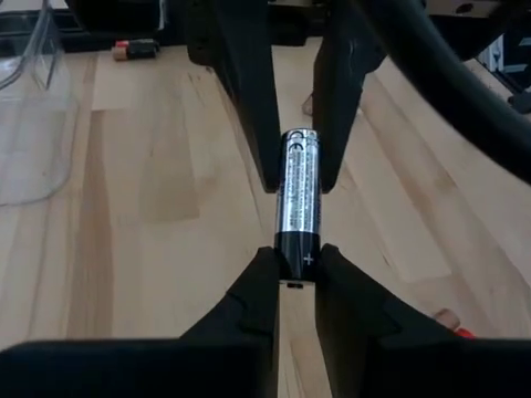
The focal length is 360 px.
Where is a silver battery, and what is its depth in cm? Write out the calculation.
Pixel: (299, 189)
Opposite edges: (281, 181), (319, 181)
Apparent size = 319 - 281 = 38 px
Physical size ≈ 1.2 cm
Distance = focal length · physical size / apparent size = 360 · 1.2 / 38 = 11.4 cm
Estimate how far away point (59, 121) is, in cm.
34.5
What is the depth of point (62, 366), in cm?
3.6
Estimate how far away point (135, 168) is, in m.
0.313
